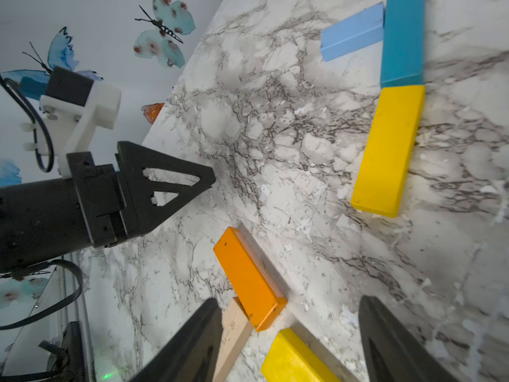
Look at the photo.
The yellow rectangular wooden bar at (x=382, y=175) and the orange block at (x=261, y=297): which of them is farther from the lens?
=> orange block
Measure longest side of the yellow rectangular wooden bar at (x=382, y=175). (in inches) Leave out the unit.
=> 3.6
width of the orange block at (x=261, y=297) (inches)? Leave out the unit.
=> 1.2
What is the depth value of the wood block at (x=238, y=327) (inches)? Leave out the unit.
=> 6.8
